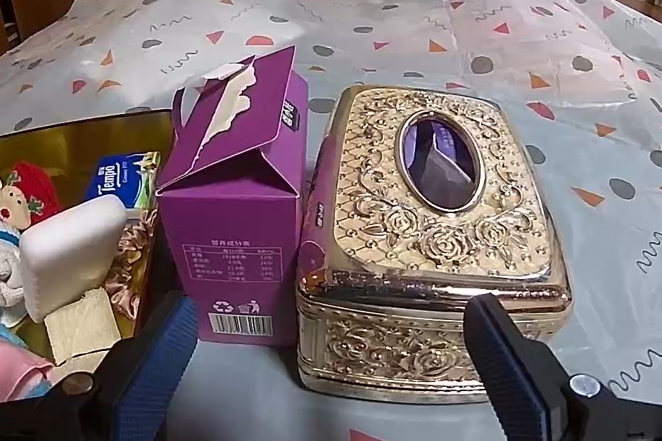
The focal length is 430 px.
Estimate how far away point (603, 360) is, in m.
0.223
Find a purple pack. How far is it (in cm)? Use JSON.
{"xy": [231, 179], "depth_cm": 17.4}
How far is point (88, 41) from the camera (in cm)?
58.0
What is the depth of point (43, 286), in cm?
17.8
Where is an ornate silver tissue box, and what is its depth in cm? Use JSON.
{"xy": [427, 214], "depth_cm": 18.3}
